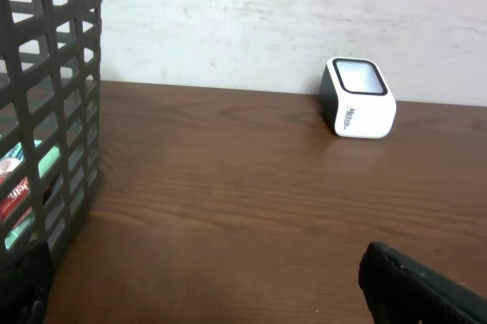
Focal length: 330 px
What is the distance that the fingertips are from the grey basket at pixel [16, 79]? About 5 in
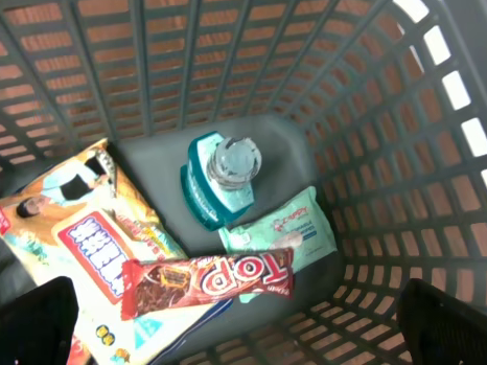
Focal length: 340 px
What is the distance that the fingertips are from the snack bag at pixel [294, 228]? About 11 in
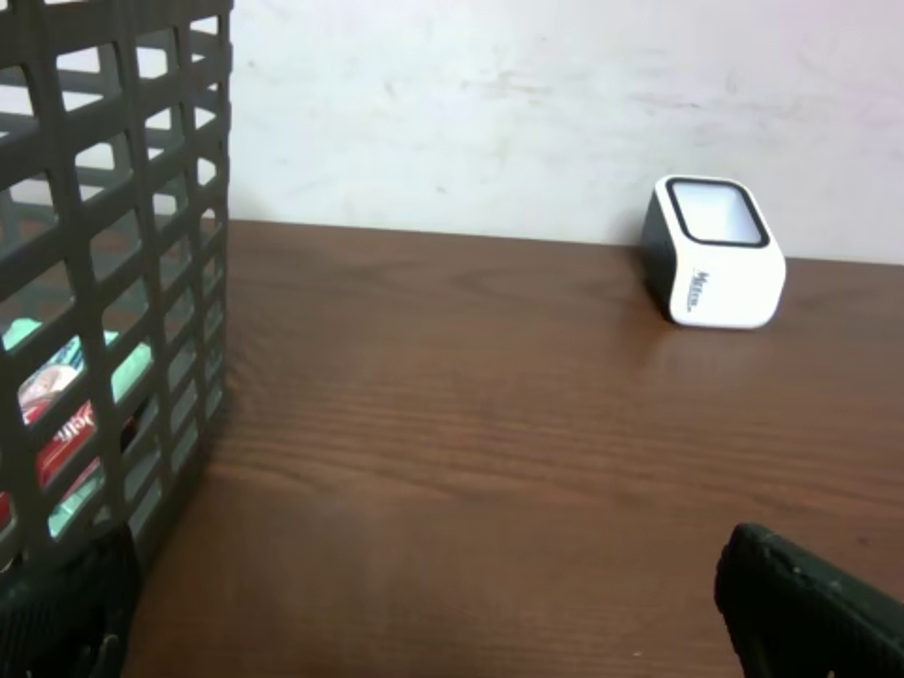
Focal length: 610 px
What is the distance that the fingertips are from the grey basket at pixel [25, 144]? About 5 in
